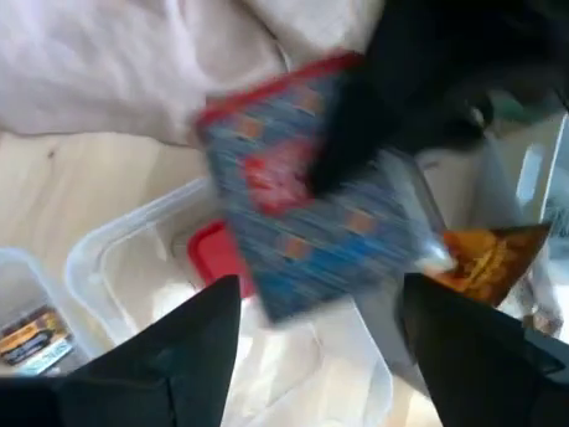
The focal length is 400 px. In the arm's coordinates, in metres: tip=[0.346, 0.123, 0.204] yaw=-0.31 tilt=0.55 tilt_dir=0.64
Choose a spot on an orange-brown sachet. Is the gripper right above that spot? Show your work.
Orange-brown sachet: pixel (489, 260)
Spot straight below the gripper: (298, 284)
Offset right in the picture: about 0.189 m
Offset up in the picture: about 0.005 m
Picture right, in the arm's axes = (cos(yaw), sin(yaw)) = (cos(-0.31), sin(-0.31)) = (0.952, -0.305)
Picture up, in the arm's axes = (-sin(yaw), cos(yaw)) = (0.305, 0.952)
Move = offset right * picture right + offset up * picture up = 0.189 * (0.952, -0.305) + 0.005 * (0.305, 0.952) = (0.181, -0.053) m
New position = tip + move = (0.346, 0.123) + (0.181, -0.053) = (0.527, 0.070) m
Distance to move = sqrt(0.181^2 + (-0.053)^2) = 0.189 m
Lined up (within 0.02 m)? 0.189 >= 0.02, so no
